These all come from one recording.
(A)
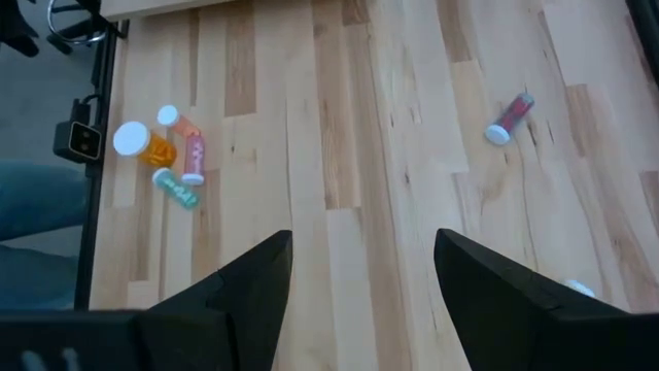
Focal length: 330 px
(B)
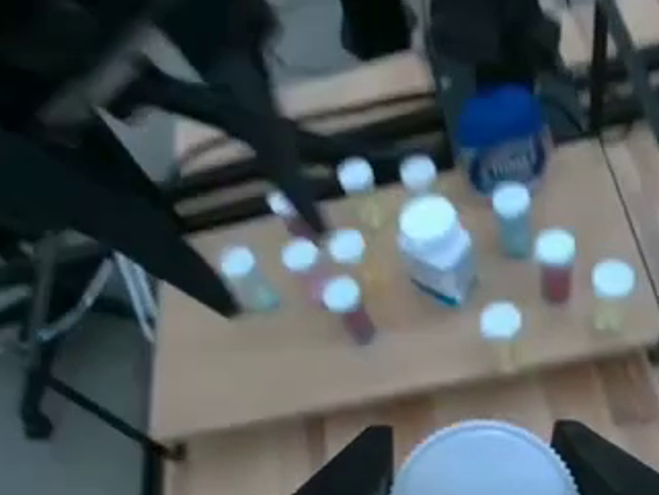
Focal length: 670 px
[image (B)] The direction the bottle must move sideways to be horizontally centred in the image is left.
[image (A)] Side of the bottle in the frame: left.
